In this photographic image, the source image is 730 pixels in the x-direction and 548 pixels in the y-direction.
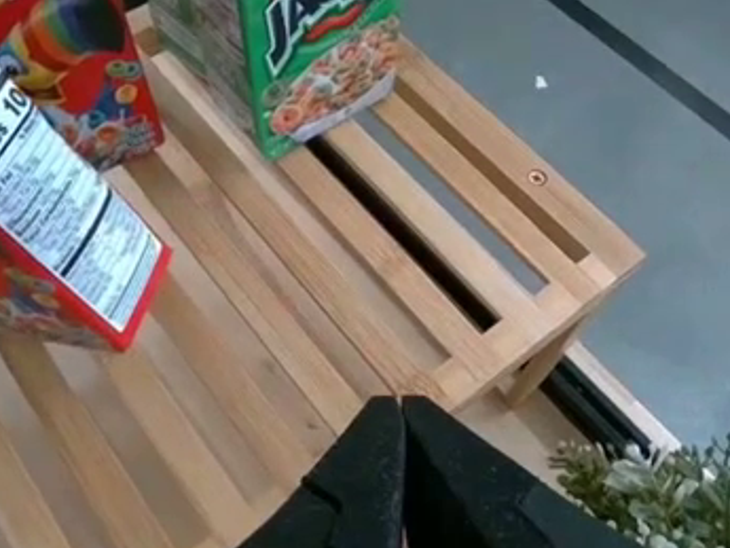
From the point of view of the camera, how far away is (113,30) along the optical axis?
24.5 centimetres

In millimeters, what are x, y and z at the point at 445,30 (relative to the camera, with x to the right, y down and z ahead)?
(206, -630, 1818)

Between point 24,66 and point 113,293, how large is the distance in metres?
0.090

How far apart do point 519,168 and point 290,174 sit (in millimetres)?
101

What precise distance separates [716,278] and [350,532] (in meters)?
1.603

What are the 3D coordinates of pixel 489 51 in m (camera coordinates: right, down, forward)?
(0.315, -0.564, 1.785)

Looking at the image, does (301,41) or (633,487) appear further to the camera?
(301,41)

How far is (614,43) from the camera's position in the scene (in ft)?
6.010

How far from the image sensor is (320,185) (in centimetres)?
29.8

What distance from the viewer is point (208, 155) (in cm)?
30.2

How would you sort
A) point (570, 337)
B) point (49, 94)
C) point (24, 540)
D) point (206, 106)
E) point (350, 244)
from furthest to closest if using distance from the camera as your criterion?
point (570, 337)
point (206, 106)
point (350, 244)
point (49, 94)
point (24, 540)

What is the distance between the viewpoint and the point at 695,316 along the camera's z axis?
1.429 meters

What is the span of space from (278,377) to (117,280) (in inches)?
2.80

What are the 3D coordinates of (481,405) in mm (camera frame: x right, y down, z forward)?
(72, 82, 430)

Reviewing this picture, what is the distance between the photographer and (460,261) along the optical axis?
0.282m

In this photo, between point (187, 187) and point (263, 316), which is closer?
point (263, 316)

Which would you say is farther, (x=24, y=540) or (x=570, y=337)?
(x=570, y=337)

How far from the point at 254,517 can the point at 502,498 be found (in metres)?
0.174

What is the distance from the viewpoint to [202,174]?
0.297m

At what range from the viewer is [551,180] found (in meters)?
0.308

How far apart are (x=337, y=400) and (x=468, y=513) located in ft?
0.603

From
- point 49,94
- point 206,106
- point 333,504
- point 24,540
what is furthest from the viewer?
point 206,106

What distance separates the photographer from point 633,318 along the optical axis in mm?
1418
